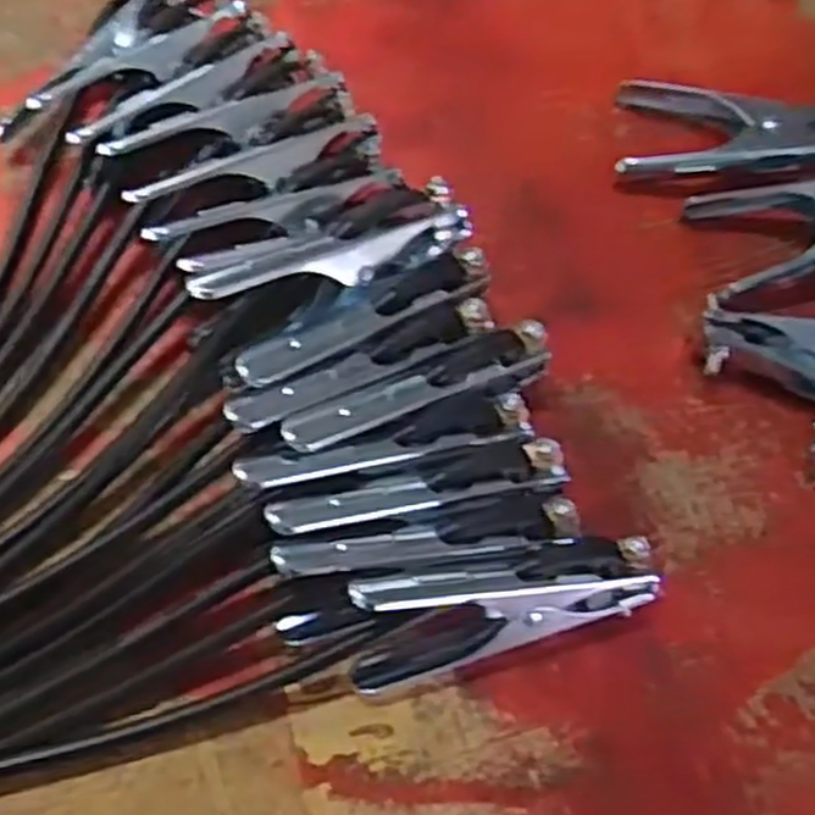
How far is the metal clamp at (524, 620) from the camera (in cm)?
41.4
